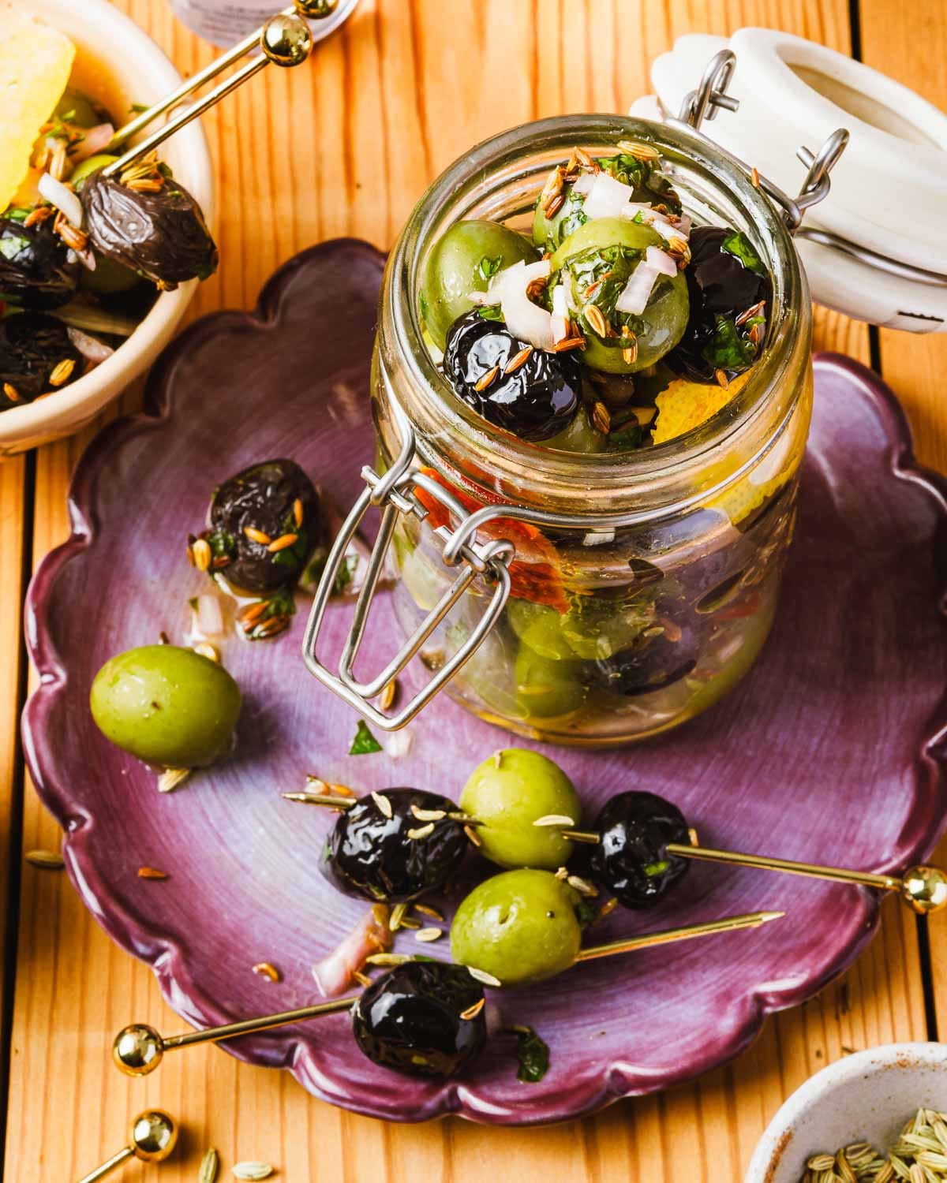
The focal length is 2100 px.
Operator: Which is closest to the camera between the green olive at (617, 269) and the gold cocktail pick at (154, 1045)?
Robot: green olive
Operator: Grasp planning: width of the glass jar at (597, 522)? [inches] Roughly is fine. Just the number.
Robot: 3
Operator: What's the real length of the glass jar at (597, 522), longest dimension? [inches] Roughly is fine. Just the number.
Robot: 4
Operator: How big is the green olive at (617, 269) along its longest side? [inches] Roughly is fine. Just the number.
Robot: 1
